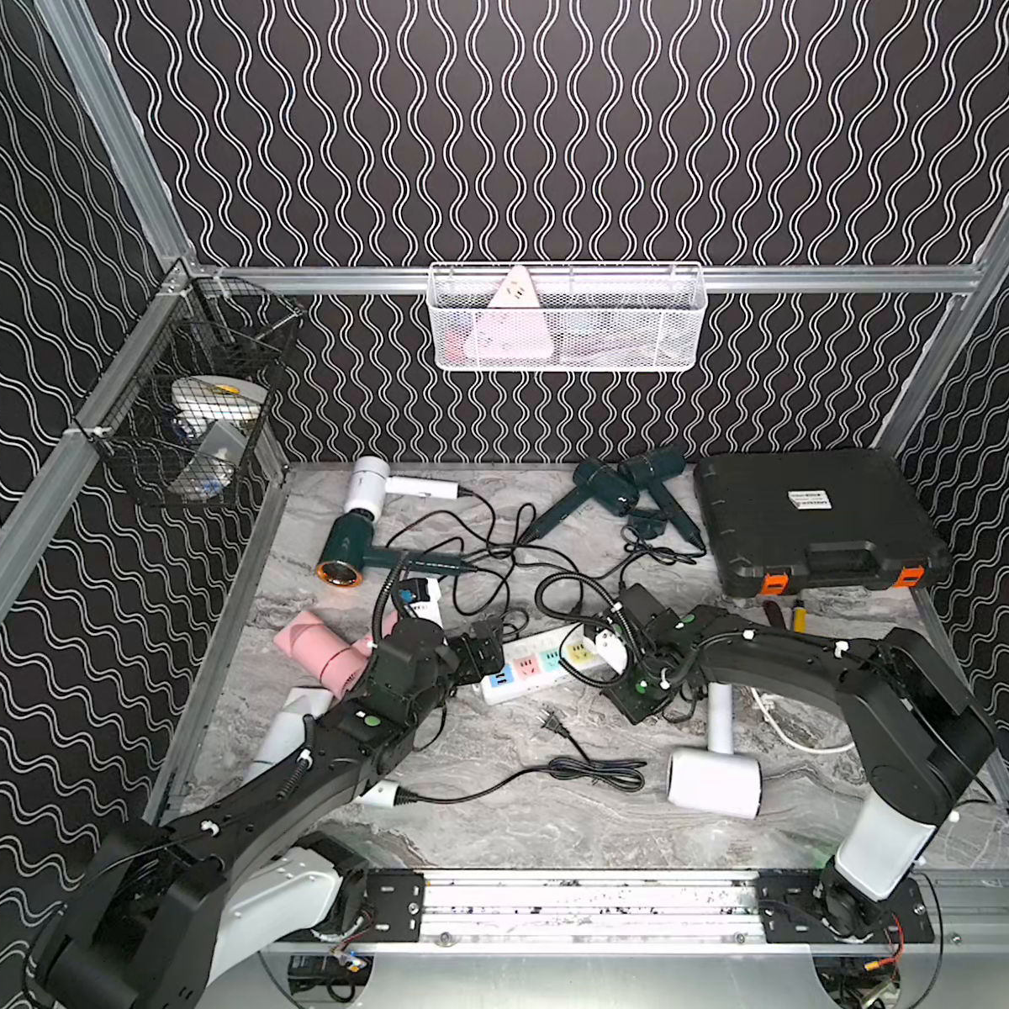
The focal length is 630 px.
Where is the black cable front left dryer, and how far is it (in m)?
(621, 775), 0.853 m
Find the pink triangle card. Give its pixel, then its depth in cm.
(514, 325), 88.5 cm
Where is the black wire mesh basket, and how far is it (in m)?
(186, 413), 0.830 m
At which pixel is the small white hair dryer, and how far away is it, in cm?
(370, 483), 113.6 cm
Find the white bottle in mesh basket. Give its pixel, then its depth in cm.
(210, 471), 83.8 cm
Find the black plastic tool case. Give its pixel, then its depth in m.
(779, 521), 1.069 m
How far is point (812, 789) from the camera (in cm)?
85.7
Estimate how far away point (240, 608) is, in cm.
107.1
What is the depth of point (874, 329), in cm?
103.7
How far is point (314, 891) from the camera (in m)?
0.613
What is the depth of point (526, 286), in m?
0.901
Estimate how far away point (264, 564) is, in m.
1.089
